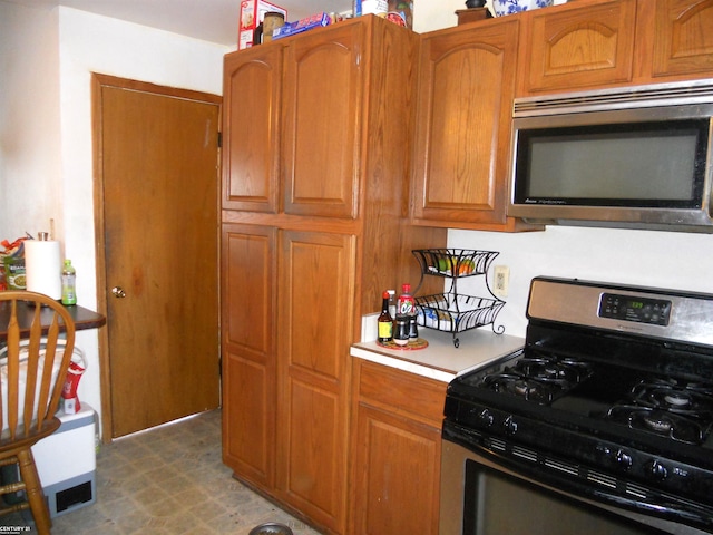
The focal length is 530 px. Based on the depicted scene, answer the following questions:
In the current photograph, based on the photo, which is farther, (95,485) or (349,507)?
(95,485)

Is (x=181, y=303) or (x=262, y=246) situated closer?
(x=262, y=246)

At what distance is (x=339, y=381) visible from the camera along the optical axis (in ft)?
6.64

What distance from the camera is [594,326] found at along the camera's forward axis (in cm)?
189

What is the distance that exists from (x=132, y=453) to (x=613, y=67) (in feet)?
9.36

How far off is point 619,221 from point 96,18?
8.79 ft

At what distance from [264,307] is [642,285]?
147 cm

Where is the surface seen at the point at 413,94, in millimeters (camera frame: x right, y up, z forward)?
(220, 665, 2041)

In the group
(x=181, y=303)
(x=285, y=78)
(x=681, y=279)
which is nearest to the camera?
(x=681, y=279)

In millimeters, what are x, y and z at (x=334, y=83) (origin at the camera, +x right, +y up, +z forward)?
(-80, 680, 1961)

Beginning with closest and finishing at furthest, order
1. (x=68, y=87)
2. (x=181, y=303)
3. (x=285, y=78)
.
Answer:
1. (x=285, y=78)
2. (x=68, y=87)
3. (x=181, y=303)

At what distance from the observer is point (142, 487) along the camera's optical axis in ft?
8.33

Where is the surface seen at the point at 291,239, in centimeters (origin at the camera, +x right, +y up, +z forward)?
(-26, 12, 216)

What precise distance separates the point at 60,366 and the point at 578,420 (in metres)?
1.79

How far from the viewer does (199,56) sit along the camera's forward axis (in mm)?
3168

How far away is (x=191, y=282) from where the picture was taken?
10.6ft

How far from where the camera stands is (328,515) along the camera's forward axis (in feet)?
6.96

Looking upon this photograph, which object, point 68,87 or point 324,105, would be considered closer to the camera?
point 324,105

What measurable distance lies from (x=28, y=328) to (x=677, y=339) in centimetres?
232

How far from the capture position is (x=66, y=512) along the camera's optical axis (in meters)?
2.31

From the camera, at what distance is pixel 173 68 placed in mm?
3057

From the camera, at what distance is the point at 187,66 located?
10.2 ft

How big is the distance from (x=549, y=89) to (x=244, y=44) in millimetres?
1378
